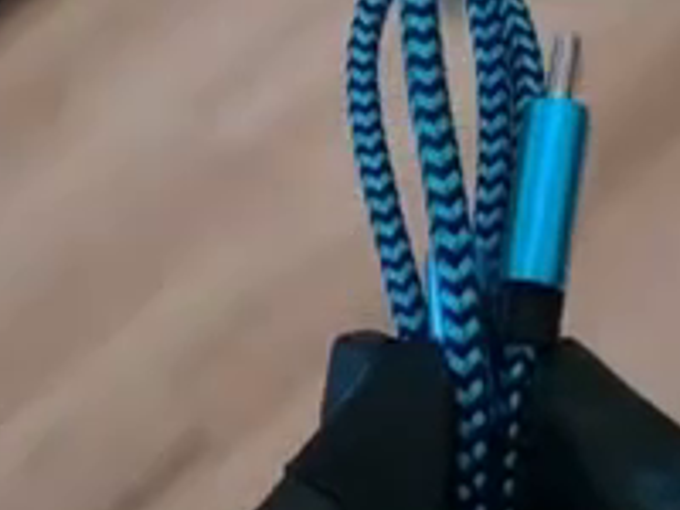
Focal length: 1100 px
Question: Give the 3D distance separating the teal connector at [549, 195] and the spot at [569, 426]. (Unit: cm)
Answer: 2.5 centimeters

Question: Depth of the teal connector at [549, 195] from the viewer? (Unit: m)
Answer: 0.100 meters

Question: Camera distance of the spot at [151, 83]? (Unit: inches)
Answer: 17.6 inches

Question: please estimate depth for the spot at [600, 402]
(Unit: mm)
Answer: 87 millimeters

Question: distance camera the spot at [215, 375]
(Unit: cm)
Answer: 39.0 centimeters

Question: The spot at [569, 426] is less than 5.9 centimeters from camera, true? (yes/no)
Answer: No

